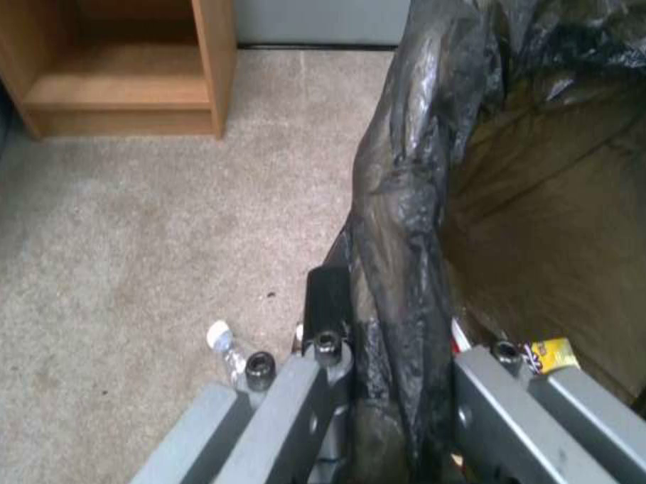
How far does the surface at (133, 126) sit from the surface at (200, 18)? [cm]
27.5 centimeters
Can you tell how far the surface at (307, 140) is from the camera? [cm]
85.6 centimeters
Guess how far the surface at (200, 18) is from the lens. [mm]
712 millimeters
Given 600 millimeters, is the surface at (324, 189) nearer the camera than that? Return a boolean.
false
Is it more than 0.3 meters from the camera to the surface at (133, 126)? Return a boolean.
true
